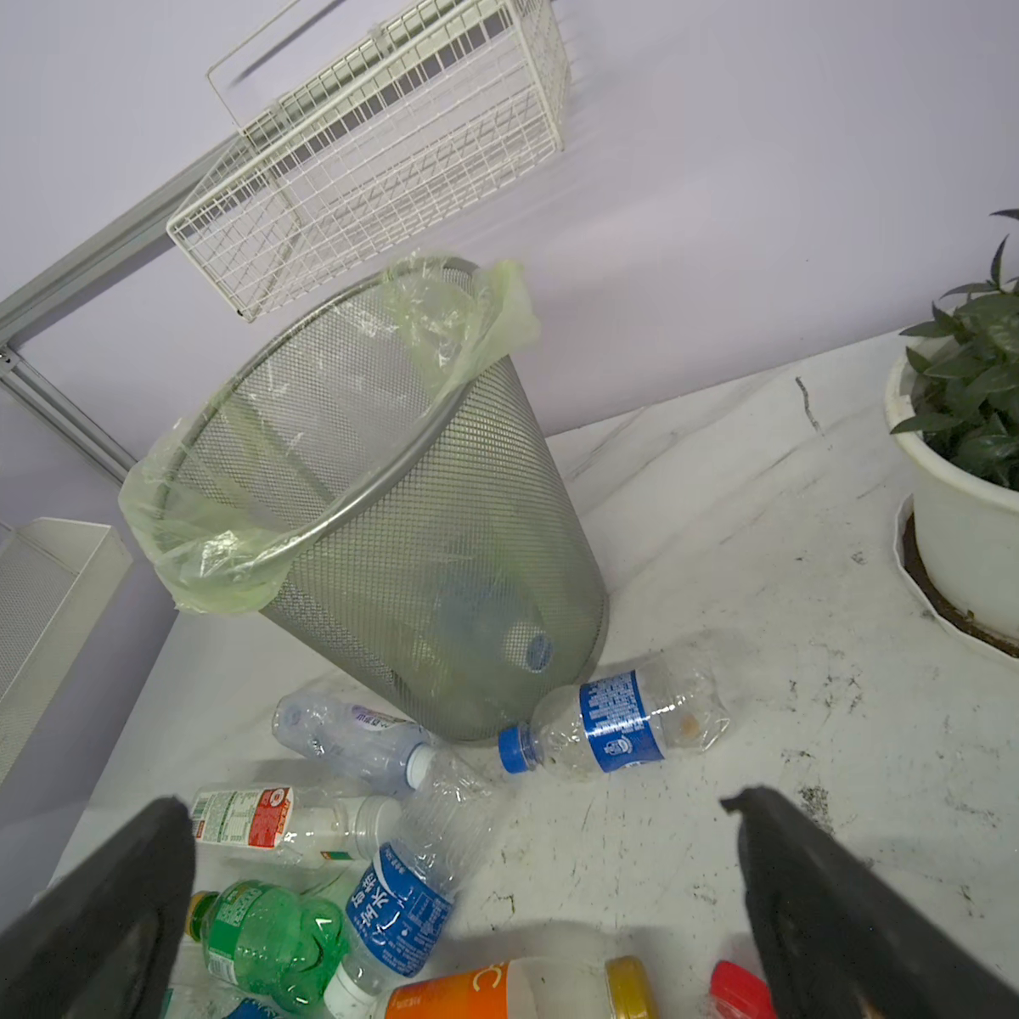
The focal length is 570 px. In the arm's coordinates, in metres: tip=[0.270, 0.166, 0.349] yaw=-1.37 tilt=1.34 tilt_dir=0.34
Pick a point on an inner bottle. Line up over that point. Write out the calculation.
Inner bottle: pixel (491, 635)
Where the gripper would land: below the picture
Gap right in the picture: about -0.089 m
Gap up in the picture: about 0.185 m
Picture right, in the arm's axes = (cos(yaw), sin(yaw)) = (cos(-1.37), sin(-1.37)) = (0.199, -0.980)
Picture up, in the arm's axes = (-sin(yaw), cos(yaw)) = (0.980, 0.199)
Move = gap right * picture right + gap up * picture up = -0.089 * (0.199, -0.980) + 0.185 * (0.980, 0.199) = (0.164, 0.124) m
Target = tip + move = (0.270, 0.166) + (0.164, 0.124) = (0.434, 0.290) m
Length of the move = sqrt(0.164^2 + 0.124^2) = 0.206 m
Lined up already (within 0.02 m)? 0.206 >= 0.02, so no
